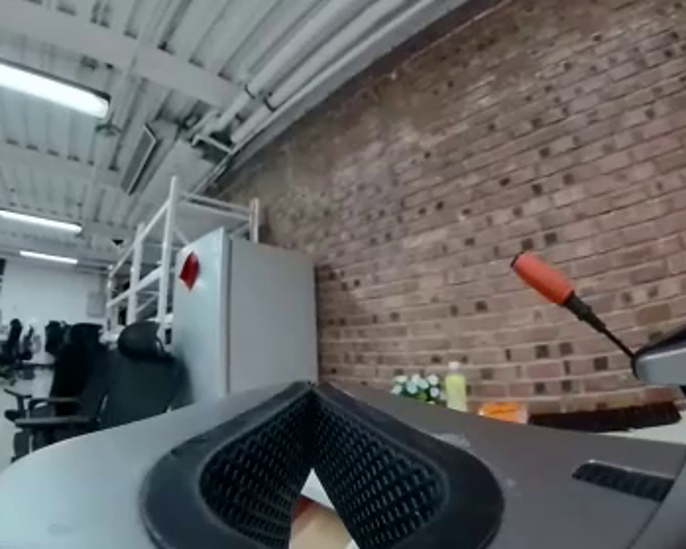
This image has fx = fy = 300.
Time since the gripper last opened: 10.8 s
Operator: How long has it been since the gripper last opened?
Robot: It has been 10.8 seconds since the gripper last opened.
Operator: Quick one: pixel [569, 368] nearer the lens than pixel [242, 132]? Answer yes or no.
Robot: Yes
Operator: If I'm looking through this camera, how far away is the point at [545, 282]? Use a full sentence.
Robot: Along the camera's viewing axis, the point at [545, 282] is 24.2 centimetres out.
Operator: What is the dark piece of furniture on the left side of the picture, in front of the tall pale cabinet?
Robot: It is a black office chair.
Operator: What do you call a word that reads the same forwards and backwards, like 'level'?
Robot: A word that reads the same in both directions is called a palindrome.
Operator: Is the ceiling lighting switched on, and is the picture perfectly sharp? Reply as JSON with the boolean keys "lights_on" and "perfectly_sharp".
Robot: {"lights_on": true, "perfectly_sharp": false}
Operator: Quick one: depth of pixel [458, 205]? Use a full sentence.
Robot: Along the camera's viewing axis, pixel [458, 205] is 111.4 centimetres out.
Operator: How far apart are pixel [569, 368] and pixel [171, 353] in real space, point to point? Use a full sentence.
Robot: Pixel [171, 353] lies at a distance from pixel [569, 368] of about 161.5 centimetres.
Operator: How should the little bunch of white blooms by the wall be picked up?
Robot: Hold it gently from low down, below the blooms, so that the petals and leaves aren't crushed.
